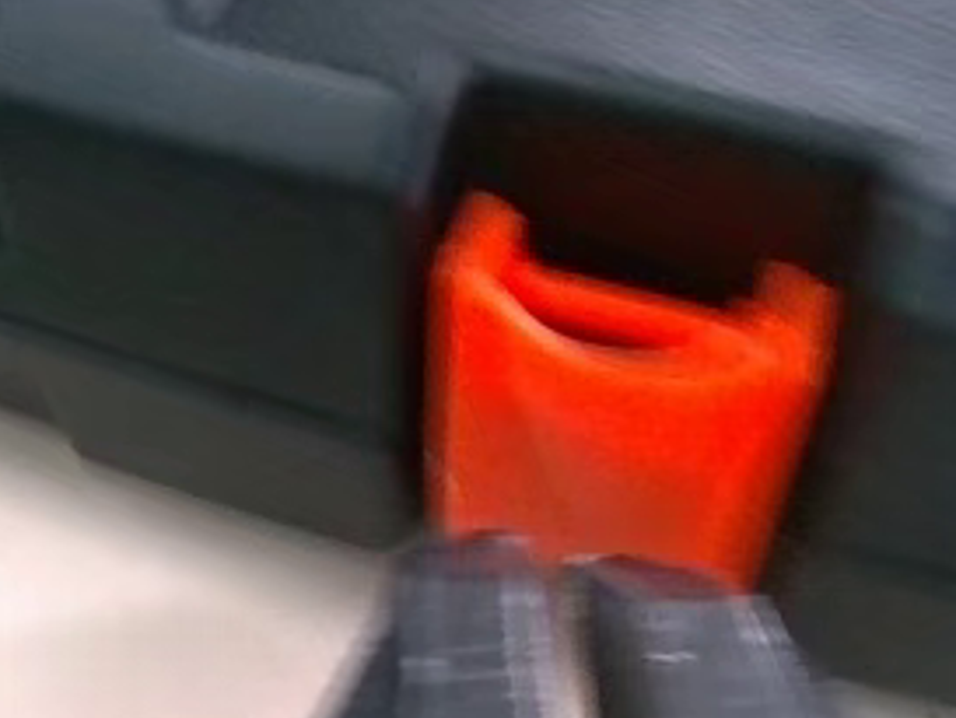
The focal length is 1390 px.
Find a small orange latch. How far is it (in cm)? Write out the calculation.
Location: (600, 415)
Endpoints: (433, 358), (802, 442)
Size in the image = sqrt((802 - 433)^2 + (442 - 358)^2) = 378 px
Real size: about 3.0 cm
Depth = focal length * real size / size in the image = 1390 * 3.0 / 378 = 11.0 cm
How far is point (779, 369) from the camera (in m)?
0.10
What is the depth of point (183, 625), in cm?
14.6
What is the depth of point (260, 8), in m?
0.11
